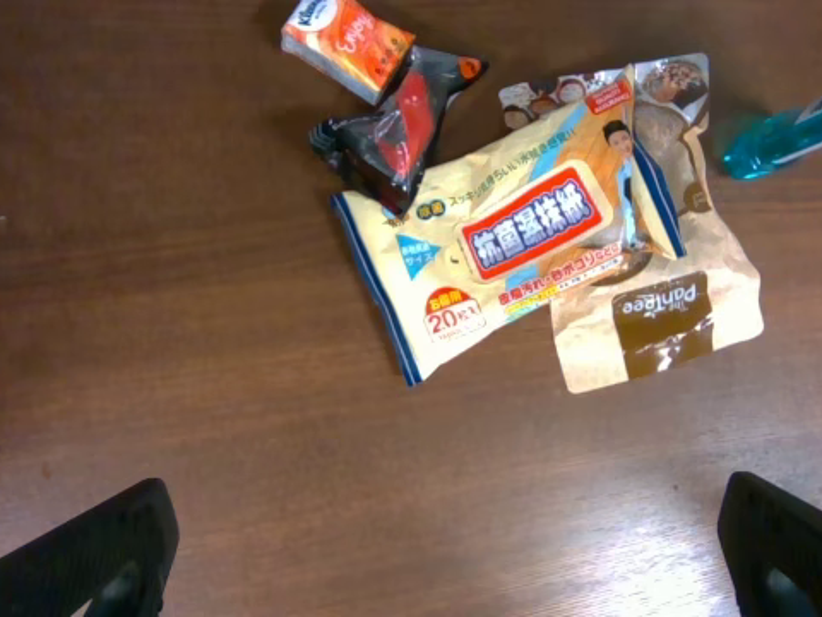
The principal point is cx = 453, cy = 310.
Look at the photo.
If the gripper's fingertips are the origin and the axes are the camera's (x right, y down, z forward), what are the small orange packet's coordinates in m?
(-0.062, -0.205, 0.264)
